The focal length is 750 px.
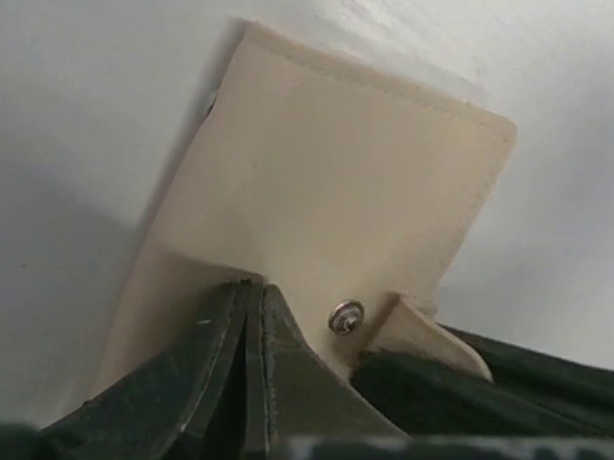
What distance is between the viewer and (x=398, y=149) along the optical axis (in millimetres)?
160

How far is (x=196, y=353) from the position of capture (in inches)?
4.08

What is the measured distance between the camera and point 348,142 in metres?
0.151

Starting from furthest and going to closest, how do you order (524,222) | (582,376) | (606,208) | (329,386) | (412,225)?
(606,208) > (524,222) > (412,225) > (582,376) > (329,386)

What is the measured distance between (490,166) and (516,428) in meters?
0.071

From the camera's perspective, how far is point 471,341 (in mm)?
163

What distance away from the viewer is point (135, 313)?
142 mm

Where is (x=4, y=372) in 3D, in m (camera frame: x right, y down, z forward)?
(-0.055, 0.026, 0.134)

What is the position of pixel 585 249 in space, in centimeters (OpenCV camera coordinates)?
(8.6, 0.6, 23.5)

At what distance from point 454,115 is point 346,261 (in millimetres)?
41

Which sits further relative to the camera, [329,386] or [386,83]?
[386,83]

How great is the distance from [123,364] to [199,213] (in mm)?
34

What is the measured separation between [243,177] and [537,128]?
0.089 m

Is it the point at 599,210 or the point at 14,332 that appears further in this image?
the point at 599,210

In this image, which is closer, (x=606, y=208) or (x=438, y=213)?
(x=438, y=213)

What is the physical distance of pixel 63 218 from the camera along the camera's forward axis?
0.417 ft

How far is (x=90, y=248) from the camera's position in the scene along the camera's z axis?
0.436ft

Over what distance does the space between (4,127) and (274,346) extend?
54mm

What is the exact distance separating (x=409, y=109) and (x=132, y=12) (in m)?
0.064

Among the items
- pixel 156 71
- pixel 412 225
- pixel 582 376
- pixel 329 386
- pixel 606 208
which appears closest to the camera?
pixel 329 386

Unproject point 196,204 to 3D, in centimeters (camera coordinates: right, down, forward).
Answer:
(-2.0, -0.5, 13.8)

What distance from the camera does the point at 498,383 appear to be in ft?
0.505

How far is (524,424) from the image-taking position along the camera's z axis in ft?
0.451
